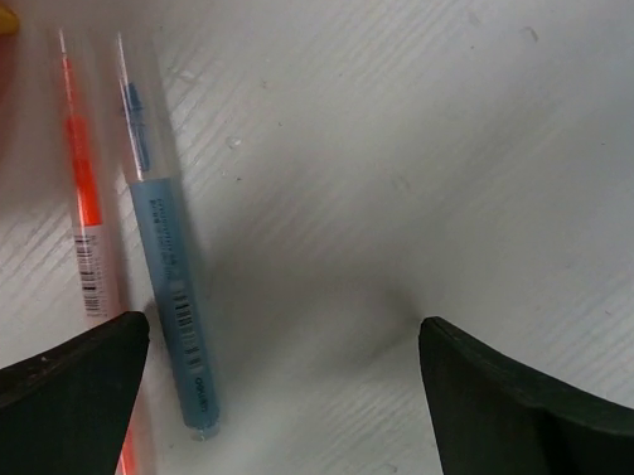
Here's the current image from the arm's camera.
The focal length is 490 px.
The gap between the jaw tips and the orange pen @ (x=97, y=276) is about 0.057 metres.
The blue pen @ (x=154, y=179) is located 0.056 metres from the end effector's fingertips.
